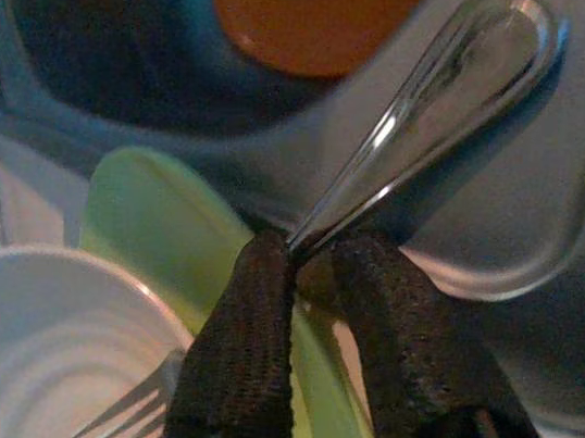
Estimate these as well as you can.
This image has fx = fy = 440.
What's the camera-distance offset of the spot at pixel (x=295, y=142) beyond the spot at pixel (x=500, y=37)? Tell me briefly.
40 mm behind.

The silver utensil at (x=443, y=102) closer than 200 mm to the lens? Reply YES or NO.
YES

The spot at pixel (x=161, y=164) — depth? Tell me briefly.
It's 140 mm away.

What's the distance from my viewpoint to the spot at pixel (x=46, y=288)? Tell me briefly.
Estimated at 156 mm.

